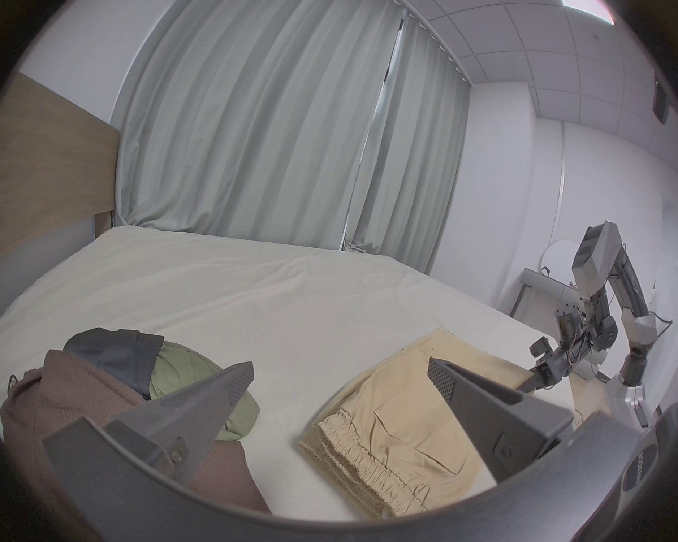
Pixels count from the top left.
| the point at [289, 308] camera depth | 0.44 m. |
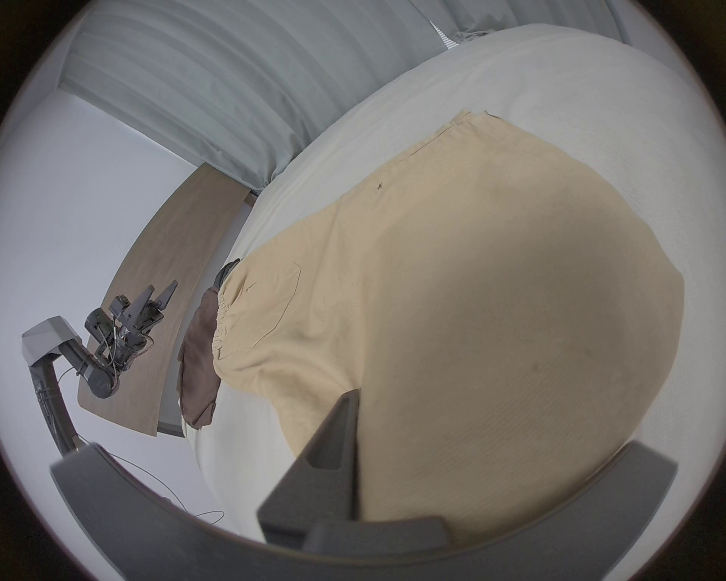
| the point at [249, 412] camera depth | 0.21 m. |
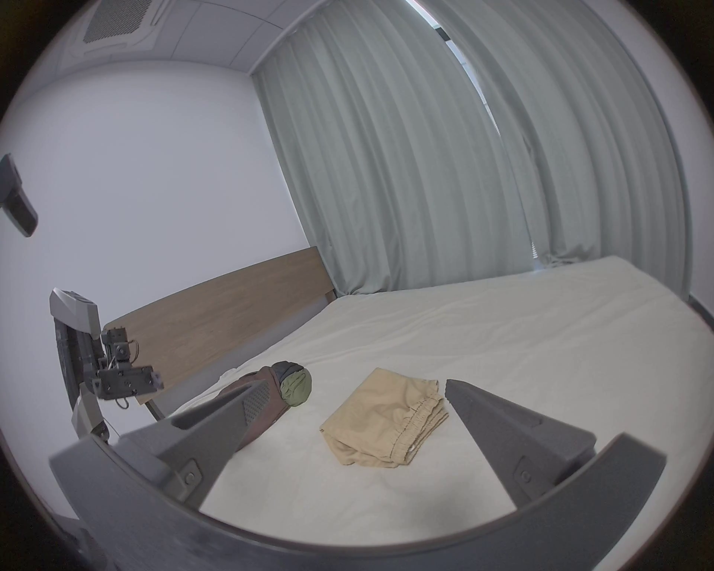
| the point at [311, 397] camera depth | 0.56 m. |
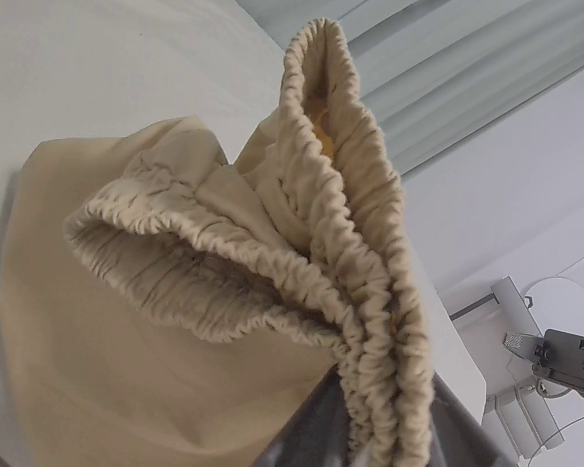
| the point at [476, 86] camera depth | 1.41 m. |
